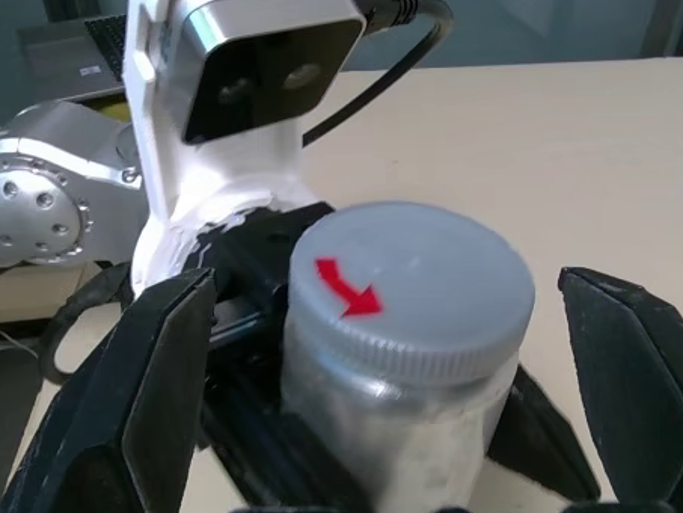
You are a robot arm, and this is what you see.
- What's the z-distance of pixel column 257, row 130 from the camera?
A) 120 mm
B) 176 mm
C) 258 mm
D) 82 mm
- B
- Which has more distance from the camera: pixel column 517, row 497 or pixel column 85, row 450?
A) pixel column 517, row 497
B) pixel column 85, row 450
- A
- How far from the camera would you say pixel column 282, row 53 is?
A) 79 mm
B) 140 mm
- B
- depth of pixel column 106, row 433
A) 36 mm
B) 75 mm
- B
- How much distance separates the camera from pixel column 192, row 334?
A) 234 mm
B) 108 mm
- B
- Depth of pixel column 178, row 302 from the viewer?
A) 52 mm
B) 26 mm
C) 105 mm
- C
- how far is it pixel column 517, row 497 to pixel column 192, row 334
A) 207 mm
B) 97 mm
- A
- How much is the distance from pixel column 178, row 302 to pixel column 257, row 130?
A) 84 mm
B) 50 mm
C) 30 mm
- A
